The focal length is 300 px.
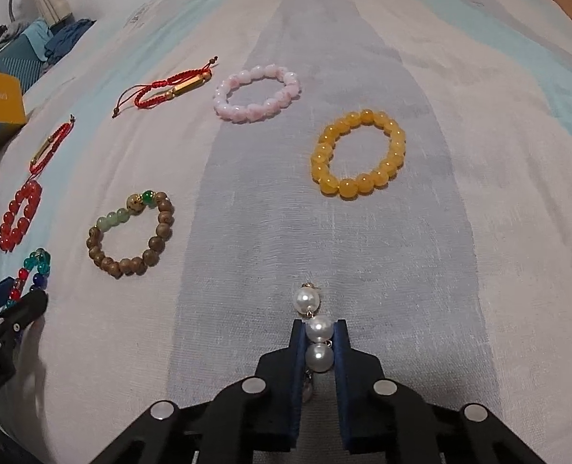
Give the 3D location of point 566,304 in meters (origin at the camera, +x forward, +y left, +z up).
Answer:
(0.095, -0.141, -0.034)

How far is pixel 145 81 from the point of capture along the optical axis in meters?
0.292

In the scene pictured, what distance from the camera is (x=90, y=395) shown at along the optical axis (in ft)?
0.365

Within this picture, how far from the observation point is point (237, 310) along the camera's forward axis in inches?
4.96

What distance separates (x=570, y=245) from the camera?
11.0cm

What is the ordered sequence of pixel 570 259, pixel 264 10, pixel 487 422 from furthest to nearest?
pixel 264 10, pixel 570 259, pixel 487 422

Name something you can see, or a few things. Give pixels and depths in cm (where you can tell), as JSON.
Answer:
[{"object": "bed", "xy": [529, 232], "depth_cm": 12.0}, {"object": "wooden bracelet", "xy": [132, 238]}, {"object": "pearl strand", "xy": [314, 329]}]

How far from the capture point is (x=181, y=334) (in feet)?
0.404

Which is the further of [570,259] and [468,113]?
[468,113]

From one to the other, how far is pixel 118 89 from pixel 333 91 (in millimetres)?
285

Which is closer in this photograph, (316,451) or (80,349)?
(316,451)

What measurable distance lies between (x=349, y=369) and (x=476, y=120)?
19.5 cm

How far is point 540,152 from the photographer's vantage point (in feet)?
0.487

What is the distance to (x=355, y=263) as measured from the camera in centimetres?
13.0

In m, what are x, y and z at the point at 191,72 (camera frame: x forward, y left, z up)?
(0.252, 0.097, 0.159)

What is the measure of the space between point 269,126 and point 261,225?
0.079 m

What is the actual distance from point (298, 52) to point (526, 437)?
341mm

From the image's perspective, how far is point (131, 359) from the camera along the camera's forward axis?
0.120 meters
